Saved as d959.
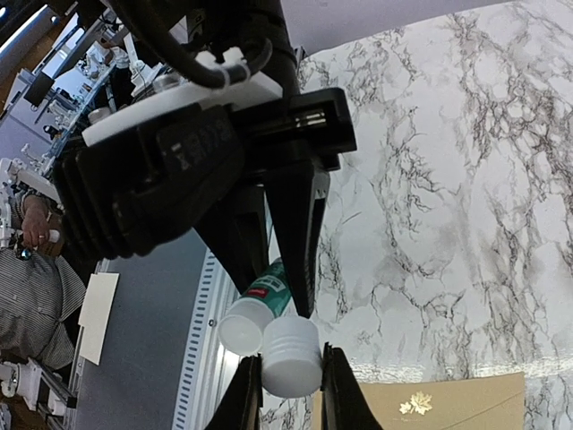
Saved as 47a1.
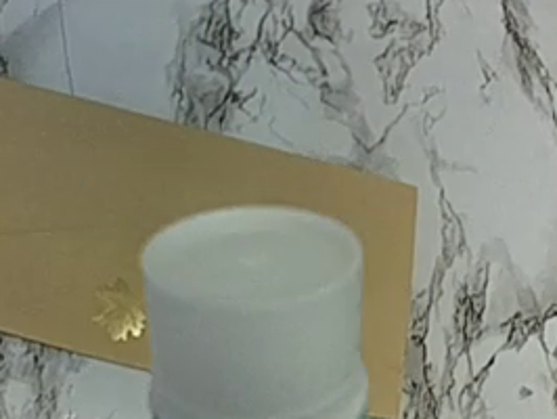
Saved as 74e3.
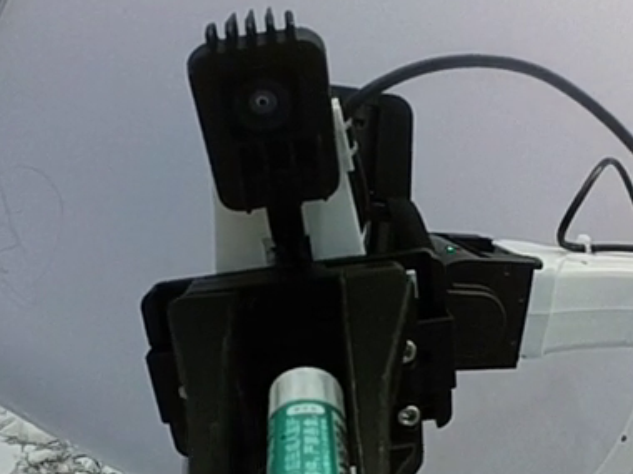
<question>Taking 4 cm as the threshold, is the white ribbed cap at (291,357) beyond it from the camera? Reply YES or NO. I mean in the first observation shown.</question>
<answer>YES</answer>
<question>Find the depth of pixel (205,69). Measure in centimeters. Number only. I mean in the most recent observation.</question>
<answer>13.9</answer>
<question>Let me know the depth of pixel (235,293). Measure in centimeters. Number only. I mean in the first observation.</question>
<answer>43.2</answer>
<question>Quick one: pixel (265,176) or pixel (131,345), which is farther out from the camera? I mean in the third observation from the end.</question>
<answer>pixel (131,345)</answer>
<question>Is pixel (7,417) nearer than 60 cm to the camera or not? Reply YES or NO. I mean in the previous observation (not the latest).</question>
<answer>YES</answer>
